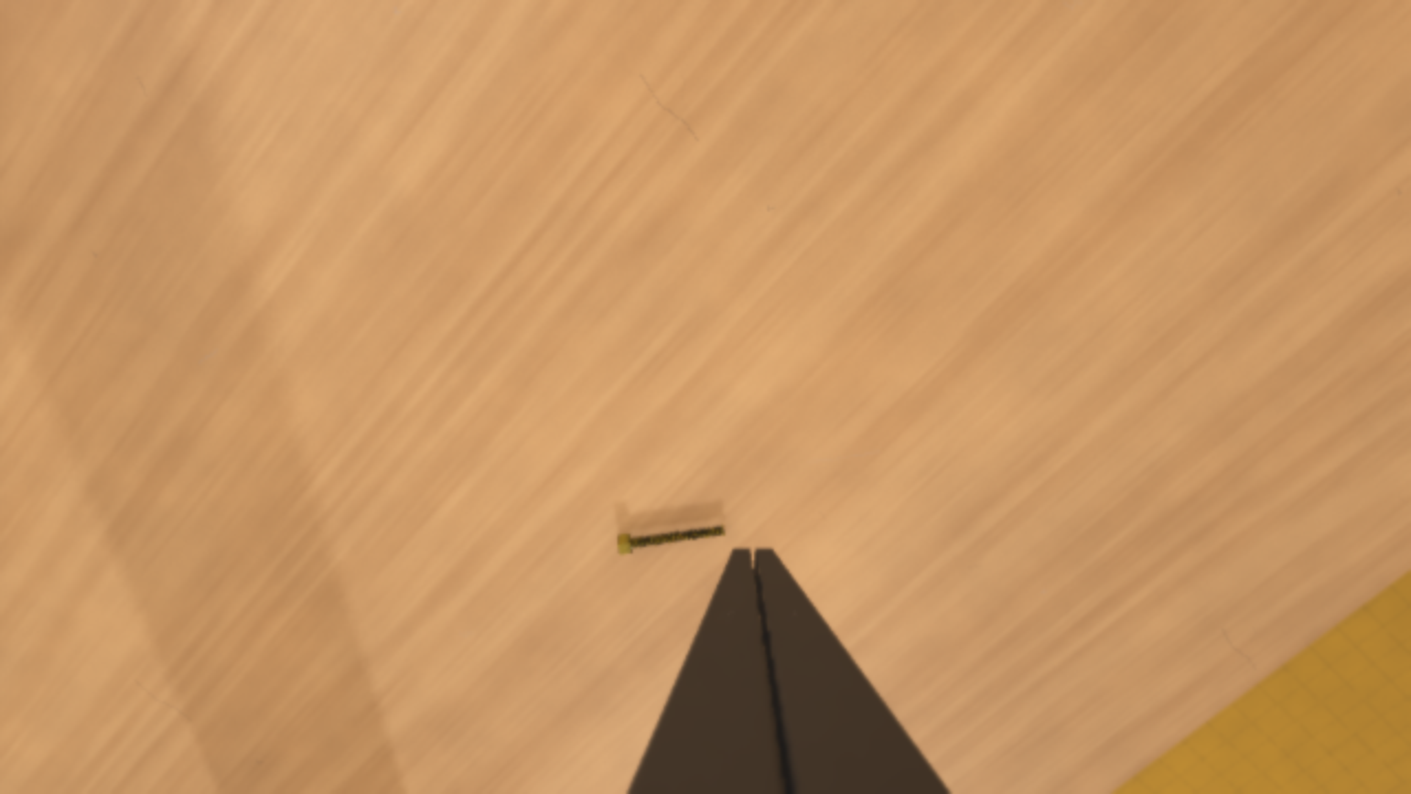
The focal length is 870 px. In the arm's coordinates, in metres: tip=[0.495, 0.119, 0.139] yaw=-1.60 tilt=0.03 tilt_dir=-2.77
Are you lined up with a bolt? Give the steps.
Bolt: at (662, 539)
Spot straight below the gripper: (727, 392)
Error right in the image ≈ -0.020 m
Error up in the image ≈ -0.048 m
Image right, in the arm's axes = (cos(yaw), sin(yaw)) = (cos(-1.60), sin(-1.60)) = (-0.029, -1.000)
Image up, in the arm's axes = (-sin(yaw), cos(yaw)) = (1.000, -0.029)
Move = error right × image right + error up × image up = -0.020 × (-0.029, -1.000) + (-0.048) × (1.000, -0.029) = (-0.047, 0.021) m
Goal = tip + move = (0.495, 0.119) + (-0.047, 0.021) = (0.448, 0.140) m
Length of the move = √((-0.047)² + 0.021²) = 0.051 m
Lined up (within 0.02 m)? 0.051 ≥ 0.02, so no
